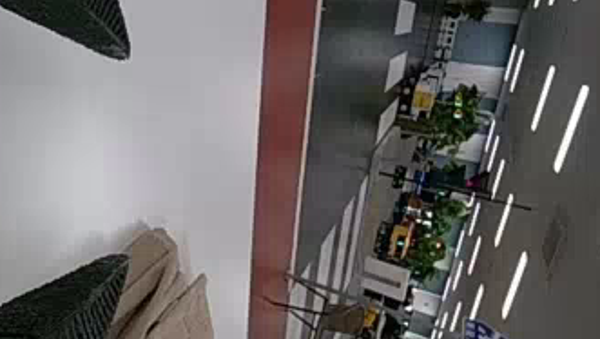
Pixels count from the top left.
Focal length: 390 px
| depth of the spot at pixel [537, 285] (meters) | 5.8 |
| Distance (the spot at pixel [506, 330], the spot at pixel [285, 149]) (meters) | 6.0 |
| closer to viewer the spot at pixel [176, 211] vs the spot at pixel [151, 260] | spot at pixel [151, 260] |
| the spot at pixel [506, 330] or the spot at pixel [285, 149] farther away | spot at pixel [506, 330] |
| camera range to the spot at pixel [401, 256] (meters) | 9.7 |
